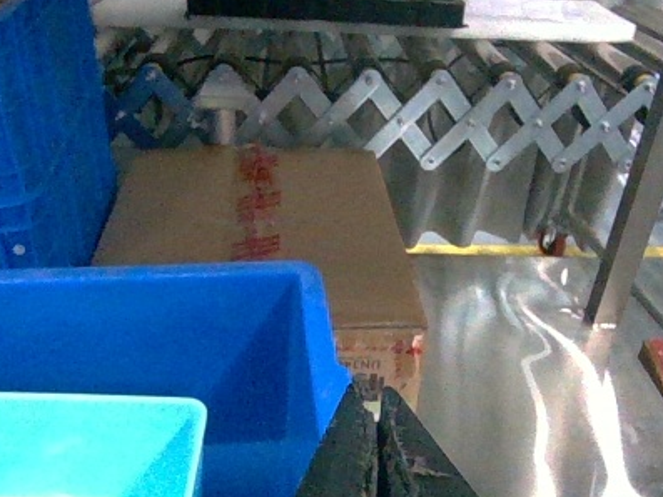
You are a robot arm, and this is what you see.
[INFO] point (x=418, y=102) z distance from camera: 108 cm
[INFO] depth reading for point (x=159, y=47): 111 cm
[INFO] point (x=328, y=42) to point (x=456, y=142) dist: 28 cm
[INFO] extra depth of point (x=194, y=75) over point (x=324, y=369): 68 cm
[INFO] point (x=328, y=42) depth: 115 cm
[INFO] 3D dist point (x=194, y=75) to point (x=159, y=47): 10 cm
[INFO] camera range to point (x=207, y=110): 105 cm
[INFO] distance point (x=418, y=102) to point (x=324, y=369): 77 cm
